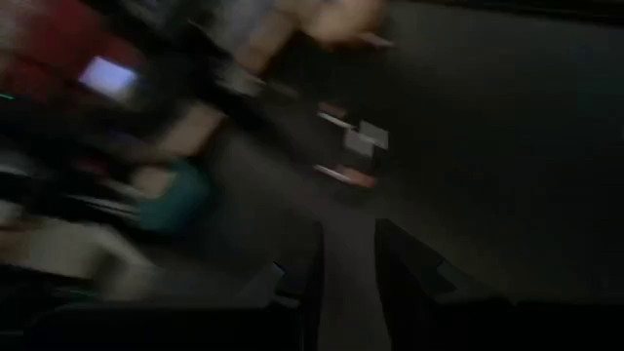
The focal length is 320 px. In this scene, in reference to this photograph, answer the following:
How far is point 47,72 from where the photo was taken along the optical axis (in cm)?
201.4

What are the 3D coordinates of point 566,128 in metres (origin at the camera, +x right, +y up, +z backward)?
(0.249, 0.048, -0.310)

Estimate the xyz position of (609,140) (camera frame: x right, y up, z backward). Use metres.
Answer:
(0.267, 0.033, -0.285)

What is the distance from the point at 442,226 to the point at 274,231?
246 millimetres

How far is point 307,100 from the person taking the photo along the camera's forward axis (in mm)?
577

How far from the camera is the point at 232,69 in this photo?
779mm

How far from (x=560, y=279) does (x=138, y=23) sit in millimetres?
680

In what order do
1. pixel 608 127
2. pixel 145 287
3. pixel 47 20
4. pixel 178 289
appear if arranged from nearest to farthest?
1. pixel 608 127
2. pixel 178 289
3. pixel 145 287
4. pixel 47 20

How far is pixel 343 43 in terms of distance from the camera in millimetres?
579

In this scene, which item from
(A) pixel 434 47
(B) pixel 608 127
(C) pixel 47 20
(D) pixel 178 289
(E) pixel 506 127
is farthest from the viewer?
(C) pixel 47 20

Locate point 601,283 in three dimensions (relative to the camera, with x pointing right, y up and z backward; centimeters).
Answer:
(22.6, -8.3, -24.8)

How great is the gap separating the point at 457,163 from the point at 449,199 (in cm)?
4.4

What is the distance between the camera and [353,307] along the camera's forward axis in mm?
357

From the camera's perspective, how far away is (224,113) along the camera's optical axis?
705mm

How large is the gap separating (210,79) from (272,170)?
0.25 metres

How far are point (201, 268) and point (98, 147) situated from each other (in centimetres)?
24.9

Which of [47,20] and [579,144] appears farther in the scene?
[47,20]

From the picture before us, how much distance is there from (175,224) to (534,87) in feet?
2.06

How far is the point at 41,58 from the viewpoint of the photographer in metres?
1.97

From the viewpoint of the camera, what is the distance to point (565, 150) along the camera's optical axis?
0.990 feet

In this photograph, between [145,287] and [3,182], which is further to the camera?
[145,287]

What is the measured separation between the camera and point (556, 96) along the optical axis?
32.8 centimetres

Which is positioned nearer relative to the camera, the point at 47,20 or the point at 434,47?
the point at 434,47
